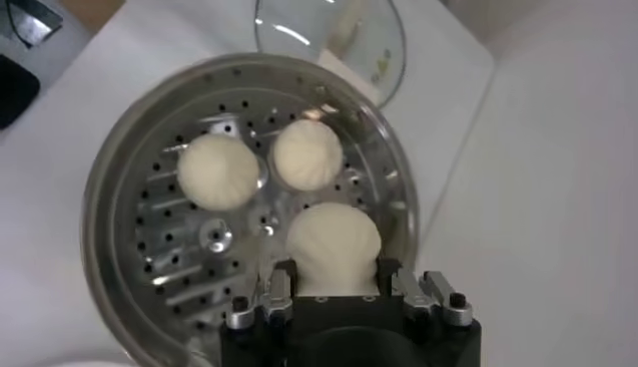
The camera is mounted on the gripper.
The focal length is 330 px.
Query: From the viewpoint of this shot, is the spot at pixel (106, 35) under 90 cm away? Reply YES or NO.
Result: YES
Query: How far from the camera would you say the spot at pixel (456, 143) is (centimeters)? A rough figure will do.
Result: about 65 cm
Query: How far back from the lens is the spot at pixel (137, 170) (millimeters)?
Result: about 315 mm
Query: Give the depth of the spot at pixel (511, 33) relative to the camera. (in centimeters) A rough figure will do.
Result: about 75 cm
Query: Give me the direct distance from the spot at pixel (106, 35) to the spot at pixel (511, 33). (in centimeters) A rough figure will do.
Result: about 80 cm
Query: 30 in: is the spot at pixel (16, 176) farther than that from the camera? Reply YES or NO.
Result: NO
